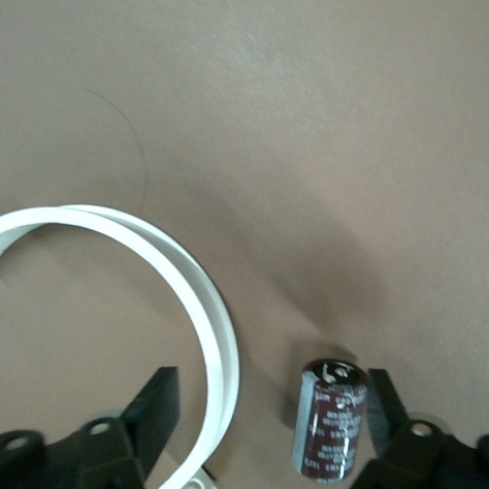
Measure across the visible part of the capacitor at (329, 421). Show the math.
Real size ≈ 2.9 cm
Edges: (296, 417), (360, 425)
Apparent size = √((360 − 296)² + (425 − 417)²) = 64 px
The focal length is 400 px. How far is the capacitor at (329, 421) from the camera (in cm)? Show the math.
Distance = focal length × real size ÷ apparent size = 400 × 2.9 ÷ 64 = 18.1 cm
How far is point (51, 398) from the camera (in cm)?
22.7
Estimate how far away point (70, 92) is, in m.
0.198
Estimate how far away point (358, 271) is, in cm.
18.8
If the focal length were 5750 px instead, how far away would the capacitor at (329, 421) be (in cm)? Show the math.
Distance = focal length × real size ÷ apparent size = 5750 × 2.9 ÷ 64 = 260.5 cm
